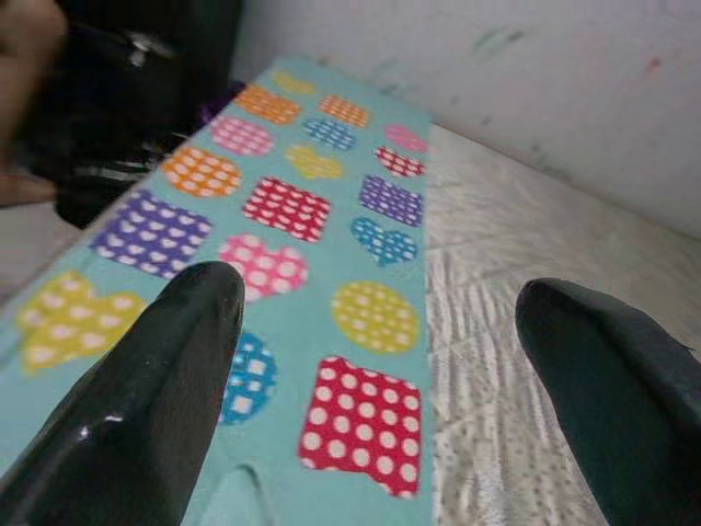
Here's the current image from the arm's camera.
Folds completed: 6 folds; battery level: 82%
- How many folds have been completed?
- 6 folds
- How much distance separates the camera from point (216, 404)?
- 3.4 inches
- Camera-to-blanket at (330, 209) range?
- 31.1 inches
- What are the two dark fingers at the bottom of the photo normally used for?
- Gripping and picking up objects
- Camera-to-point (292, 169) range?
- 33.2 inches
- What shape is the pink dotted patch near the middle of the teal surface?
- It is heart-shaped.
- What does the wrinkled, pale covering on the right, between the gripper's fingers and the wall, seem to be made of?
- Fabric
